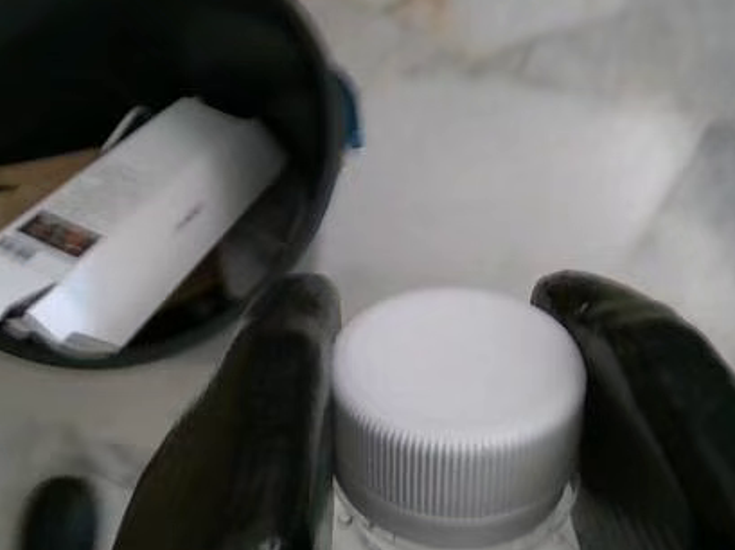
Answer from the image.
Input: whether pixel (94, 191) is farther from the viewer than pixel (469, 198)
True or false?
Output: false
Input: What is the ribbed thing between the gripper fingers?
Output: It is the screw cap of a bottle.
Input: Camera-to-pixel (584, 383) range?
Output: 3.1 inches
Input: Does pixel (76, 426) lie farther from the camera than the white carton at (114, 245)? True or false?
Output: true
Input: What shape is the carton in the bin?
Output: A long rectangular box
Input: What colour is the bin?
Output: Black
